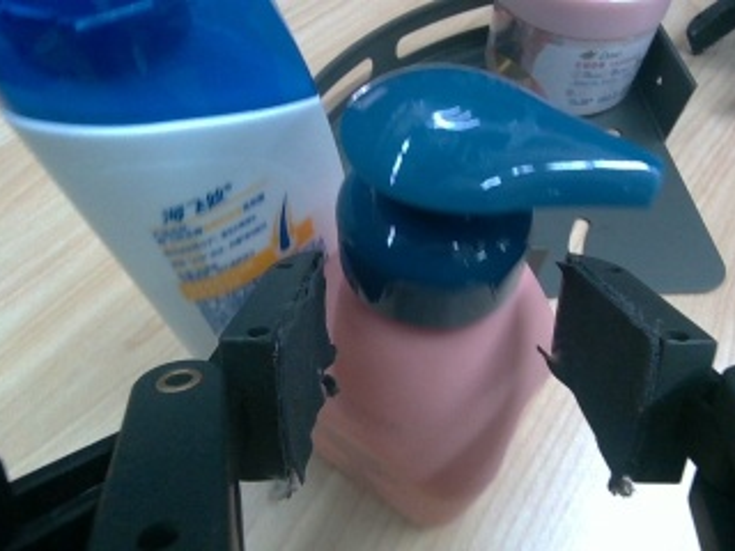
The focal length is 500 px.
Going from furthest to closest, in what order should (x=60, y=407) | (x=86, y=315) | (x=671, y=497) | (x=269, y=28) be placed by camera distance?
(x=86, y=315) > (x=60, y=407) > (x=671, y=497) > (x=269, y=28)

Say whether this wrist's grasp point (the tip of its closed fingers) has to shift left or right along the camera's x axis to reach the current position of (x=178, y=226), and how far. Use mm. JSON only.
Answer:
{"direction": "left", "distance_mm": 54}

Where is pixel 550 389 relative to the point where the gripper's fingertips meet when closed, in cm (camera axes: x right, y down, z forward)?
(5.9, 3.9, 8.9)

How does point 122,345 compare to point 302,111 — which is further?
point 122,345

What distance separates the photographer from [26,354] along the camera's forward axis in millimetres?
221

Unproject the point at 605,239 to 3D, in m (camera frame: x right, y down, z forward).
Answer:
(0.119, -0.018, 0.241)

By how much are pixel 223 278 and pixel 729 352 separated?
0.701 feet

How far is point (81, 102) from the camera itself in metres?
0.08

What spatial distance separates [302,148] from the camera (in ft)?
0.36

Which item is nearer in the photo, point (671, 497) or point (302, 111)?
point (302, 111)

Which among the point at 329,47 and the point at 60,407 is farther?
the point at 329,47

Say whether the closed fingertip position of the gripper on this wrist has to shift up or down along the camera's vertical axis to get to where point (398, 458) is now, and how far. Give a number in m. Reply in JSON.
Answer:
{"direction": "down", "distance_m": 0.036}

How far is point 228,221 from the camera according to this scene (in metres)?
0.11

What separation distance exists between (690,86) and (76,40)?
11.13 inches

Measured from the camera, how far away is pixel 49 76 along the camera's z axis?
0.07 meters

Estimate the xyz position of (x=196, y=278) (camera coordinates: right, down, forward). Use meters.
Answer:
(-0.038, 0.001, 0.115)

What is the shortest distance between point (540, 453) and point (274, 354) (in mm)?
153

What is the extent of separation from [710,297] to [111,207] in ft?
0.80

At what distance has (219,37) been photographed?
8.5 cm

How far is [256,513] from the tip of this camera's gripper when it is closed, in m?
0.12

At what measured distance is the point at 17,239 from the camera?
10.09 inches

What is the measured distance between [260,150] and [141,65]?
0.089 feet

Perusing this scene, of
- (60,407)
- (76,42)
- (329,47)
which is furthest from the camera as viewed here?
(329,47)

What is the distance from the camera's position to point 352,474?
6.97 inches

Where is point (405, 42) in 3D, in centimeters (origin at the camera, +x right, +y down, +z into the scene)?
(2.5, -15.4, 32.8)

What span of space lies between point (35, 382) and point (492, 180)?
220 millimetres

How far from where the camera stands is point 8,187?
0.28 m
